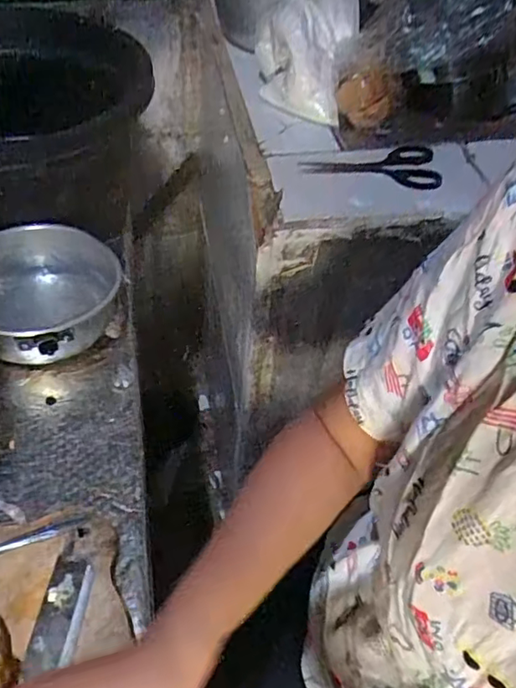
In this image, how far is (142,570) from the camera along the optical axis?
0.500m

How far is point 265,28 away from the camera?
0.793 m

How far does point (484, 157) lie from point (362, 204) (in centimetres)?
17.8

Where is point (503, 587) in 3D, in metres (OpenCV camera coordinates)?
(0.114, 0.113, 0.269)

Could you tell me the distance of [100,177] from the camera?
113.9 centimetres

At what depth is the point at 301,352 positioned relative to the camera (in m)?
0.722

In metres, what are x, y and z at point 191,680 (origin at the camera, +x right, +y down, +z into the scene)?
(-0.034, 0.174, 0.282)

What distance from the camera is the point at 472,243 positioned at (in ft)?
0.958

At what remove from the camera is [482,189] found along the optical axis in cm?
71.8

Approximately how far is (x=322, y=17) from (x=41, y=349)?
1.735 feet

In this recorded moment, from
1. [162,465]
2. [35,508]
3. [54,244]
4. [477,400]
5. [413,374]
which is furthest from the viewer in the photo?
[162,465]

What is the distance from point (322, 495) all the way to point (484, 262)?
217 millimetres

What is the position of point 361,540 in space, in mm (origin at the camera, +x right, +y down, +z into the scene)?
(91, 175, 508)

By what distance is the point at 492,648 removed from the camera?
27.4cm

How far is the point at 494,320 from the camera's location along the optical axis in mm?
276

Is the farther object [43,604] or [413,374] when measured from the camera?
[43,604]

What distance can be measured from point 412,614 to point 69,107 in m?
1.042

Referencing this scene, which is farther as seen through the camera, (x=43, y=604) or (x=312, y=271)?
(x=312, y=271)

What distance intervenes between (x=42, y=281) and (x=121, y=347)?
15.1cm

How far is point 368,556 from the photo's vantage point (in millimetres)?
472

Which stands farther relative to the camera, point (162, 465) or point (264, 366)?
point (162, 465)

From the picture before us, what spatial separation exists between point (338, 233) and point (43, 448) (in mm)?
382

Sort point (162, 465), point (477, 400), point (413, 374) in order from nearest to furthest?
point (477, 400)
point (413, 374)
point (162, 465)
